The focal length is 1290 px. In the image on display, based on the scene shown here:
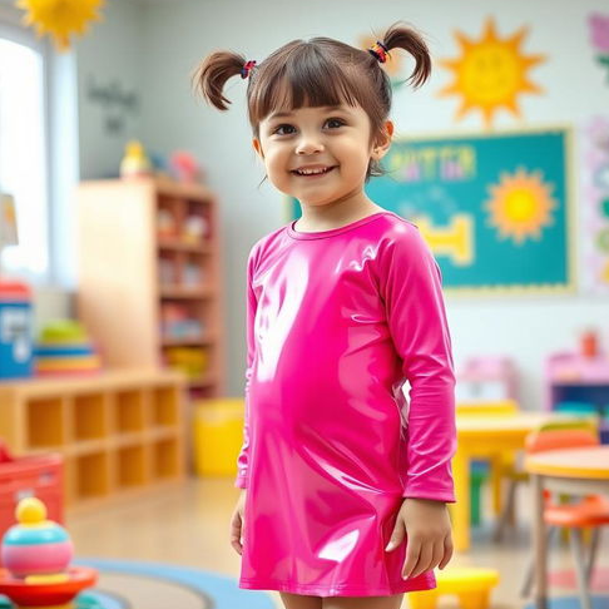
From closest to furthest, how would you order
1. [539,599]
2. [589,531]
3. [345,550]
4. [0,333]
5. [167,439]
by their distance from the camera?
[345,550]
[539,599]
[589,531]
[0,333]
[167,439]

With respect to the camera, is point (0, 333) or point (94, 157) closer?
point (0, 333)

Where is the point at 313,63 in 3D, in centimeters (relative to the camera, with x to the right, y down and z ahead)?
(1, -32, 173)

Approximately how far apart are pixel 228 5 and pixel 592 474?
5.22m

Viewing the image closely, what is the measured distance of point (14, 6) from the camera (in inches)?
267

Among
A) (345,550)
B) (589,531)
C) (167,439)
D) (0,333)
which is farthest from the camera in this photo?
(167,439)

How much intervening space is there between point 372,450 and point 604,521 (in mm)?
2353

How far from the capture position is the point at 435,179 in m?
7.61

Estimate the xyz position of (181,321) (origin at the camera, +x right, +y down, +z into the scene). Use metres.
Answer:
(-0.72, 0.10, 7.55)

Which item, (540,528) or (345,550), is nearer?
(345,550)

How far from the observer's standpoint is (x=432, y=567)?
5.54 feet

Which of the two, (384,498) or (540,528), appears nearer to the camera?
(384,498)

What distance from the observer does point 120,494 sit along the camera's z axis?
6.53m

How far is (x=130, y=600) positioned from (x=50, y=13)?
197cm

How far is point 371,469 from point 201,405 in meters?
5.91

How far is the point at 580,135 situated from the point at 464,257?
96cm

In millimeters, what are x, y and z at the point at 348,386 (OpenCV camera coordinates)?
(58, 108, 1694)

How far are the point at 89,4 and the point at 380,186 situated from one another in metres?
3.57

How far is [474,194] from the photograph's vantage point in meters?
7.54

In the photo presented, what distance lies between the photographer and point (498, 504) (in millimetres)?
5302

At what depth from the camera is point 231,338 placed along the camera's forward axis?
8082 millimetres

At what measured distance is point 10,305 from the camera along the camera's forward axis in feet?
19.8

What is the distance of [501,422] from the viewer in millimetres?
4910
